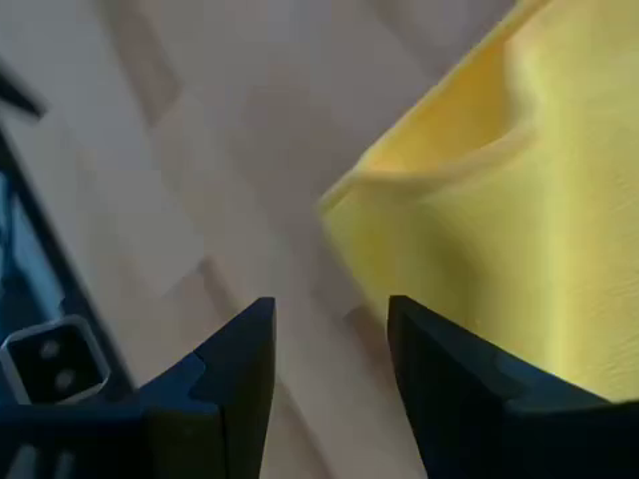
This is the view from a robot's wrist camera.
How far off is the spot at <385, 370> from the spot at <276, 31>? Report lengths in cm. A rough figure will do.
14 cm
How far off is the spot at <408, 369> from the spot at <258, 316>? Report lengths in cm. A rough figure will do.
3 cm
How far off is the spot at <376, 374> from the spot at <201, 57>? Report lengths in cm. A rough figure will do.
15 cm
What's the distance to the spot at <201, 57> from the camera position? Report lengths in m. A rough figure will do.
0.19 m
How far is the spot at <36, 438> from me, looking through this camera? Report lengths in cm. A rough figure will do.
3 cm
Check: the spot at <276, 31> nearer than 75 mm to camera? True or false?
False
